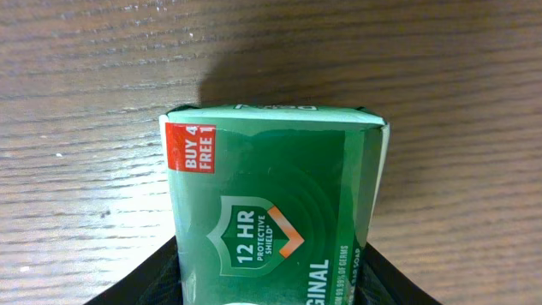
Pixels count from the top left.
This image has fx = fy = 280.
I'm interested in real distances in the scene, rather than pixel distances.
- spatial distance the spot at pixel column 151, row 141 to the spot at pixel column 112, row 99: 0.7in
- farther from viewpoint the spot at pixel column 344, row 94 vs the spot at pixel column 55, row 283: the spot at pixel column 55, row 283
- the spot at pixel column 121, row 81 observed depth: 3.5in
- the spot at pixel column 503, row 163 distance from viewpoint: 3.8in
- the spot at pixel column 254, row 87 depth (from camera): 3.5in
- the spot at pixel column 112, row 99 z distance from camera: 3.6in
